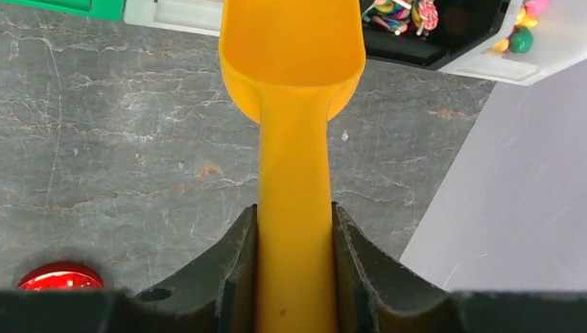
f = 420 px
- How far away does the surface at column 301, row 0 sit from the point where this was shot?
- 0.182 m
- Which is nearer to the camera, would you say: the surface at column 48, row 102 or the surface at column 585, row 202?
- the surface at column 48, row 102
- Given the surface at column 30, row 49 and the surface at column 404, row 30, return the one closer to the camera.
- the surface at column 30, row 49
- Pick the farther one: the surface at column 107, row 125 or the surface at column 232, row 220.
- the surface at column 232, row 220
